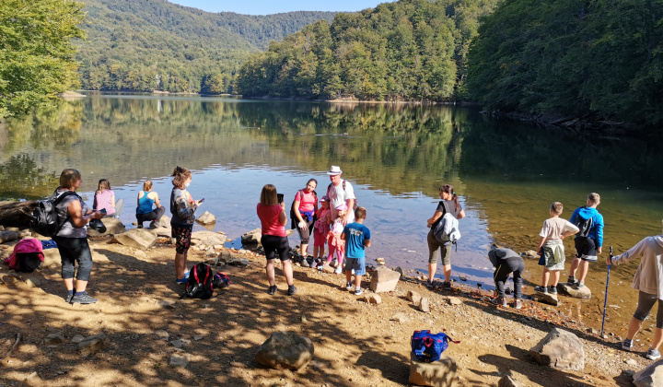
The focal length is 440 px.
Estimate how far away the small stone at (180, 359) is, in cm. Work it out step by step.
Edge pixels: (168, 359), (188, 360)
Real span ≈ 22.1 cm
Span in pixels = √((188 - 168)² + (360 - 359)²) = 20 px
Distance = focal length · real span / span in pixels = 440 · 22.1 / 20 = 486.2 cm
